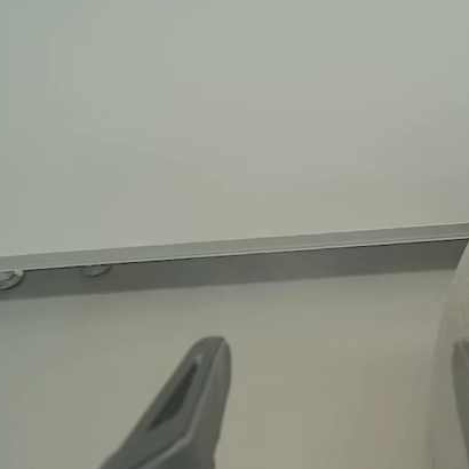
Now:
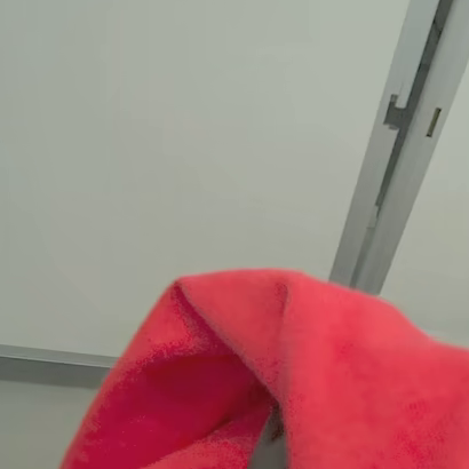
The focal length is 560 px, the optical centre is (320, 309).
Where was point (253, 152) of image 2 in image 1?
out of view
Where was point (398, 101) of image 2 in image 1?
out of view
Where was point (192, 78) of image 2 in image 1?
out of view
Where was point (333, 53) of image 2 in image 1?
out of view
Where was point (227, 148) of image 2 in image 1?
out of view
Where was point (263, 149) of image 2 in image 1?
out of view
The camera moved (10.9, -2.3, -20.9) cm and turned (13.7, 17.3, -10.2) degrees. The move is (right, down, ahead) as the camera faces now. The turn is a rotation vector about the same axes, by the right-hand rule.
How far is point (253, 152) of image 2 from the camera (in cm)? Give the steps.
Match in image 1: out of view, so can't triangulate
Depth ≈ 63.9 cm
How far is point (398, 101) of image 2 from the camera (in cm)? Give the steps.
Match in image 1: out of view, so can't triangulate
Depth ≈ 63.1 cm
